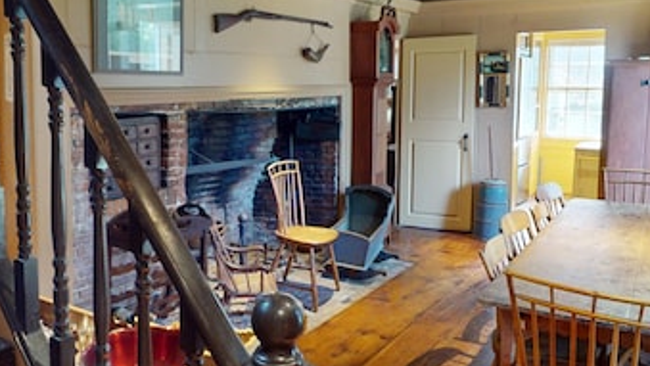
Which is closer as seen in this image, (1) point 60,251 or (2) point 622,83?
(1) point 60,251

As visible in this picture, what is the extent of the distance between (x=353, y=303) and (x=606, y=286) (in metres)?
2.13

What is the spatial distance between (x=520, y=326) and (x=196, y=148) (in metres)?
2.81

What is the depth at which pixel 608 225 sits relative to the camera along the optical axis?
370 cm

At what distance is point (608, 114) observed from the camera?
5.71 meters

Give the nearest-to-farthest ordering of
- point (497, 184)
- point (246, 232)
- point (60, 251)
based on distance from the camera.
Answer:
1. point (60, 251)
2. point (246, 232)
3. point (497, 184)

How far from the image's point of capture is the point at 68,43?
963 mm

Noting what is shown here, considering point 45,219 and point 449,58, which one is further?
point 449,58

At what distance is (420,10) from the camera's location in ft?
22.4

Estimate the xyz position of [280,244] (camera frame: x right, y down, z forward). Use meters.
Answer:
(-0.35, 0.46, 4.64)

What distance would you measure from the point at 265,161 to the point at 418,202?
235 centimetres

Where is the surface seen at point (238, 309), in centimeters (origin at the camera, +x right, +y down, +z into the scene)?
(-56, 79, 385)

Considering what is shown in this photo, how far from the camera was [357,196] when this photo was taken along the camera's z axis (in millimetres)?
5566

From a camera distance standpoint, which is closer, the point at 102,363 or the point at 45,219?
the point at 102,363

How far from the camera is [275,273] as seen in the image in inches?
173

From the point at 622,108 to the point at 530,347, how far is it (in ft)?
11.3

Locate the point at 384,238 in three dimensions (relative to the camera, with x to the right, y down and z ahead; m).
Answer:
(0.49, 0.48, 5.49)

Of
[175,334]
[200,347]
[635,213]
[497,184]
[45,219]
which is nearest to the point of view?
[200,347]

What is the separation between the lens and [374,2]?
601 cm

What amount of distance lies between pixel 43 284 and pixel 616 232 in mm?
3016

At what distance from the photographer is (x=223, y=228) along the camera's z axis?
4.69 meters

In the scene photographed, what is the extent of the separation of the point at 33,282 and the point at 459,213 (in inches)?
235

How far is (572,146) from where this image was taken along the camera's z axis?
796 centimetres
